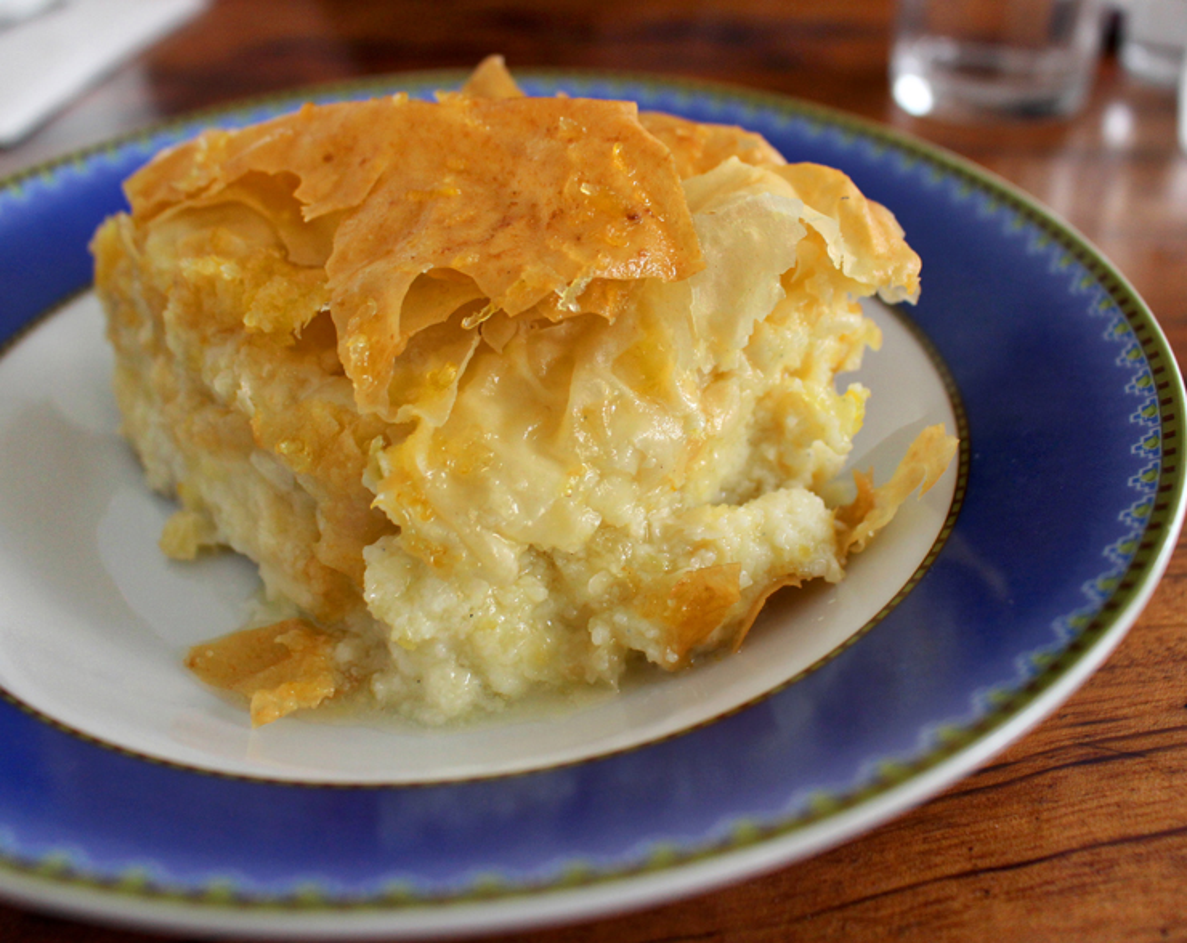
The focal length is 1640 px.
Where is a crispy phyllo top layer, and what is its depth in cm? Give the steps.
Pixel: (445, 210)
Endpoints: (132, 201), (690, 220)
Apparent size = √((690 − 132)² + (220 − 201)²) = 558 px
True size ≈ 7.9 cm
Depth = focal length × true size / apparent size = 1640 × 7.9 / 558 = 23.2 cm
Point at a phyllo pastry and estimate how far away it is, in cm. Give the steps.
Pixel: (499, 387)
Endpoints: (121, 380), (948, 438)
Apparent size = √((948 − 121)² + (438 − 380)²) = 829 px
True size ≈ 11.7 cm
Depth = focal length × true size / apparent size = 1640 × 11.7 / 829 = 23.1 cm
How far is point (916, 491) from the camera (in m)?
0.240
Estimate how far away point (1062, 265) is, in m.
0.262
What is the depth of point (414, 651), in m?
0.228
